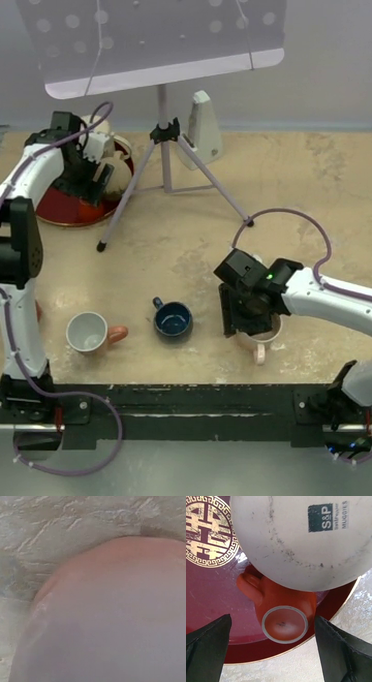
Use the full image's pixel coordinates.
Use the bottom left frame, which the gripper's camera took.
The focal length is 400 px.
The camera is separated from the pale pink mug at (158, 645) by 0.100 m.
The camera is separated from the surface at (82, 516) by 0.144 m.
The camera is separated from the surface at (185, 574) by 0.128 m.
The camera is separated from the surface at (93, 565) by 0.138 m.
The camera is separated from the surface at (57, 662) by 0.104 m.
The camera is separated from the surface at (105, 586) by 0.122 m.
